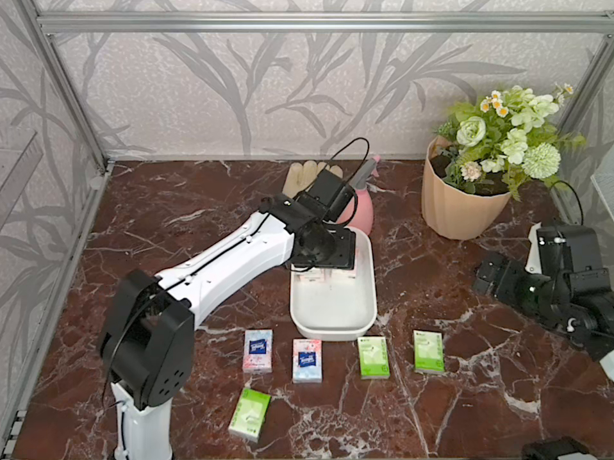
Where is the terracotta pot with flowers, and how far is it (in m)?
(488, 149), 0.875 m
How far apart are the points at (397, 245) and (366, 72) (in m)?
0.401
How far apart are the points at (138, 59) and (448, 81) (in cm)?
70.8
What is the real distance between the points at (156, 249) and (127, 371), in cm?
58.4
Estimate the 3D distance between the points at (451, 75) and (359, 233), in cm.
43.1
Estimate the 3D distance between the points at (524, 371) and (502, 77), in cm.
64.4
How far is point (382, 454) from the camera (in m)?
0.790
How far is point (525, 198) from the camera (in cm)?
115.9
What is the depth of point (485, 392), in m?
0.857
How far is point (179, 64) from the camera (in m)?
1.060
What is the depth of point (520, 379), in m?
0.874
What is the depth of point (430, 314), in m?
0.953
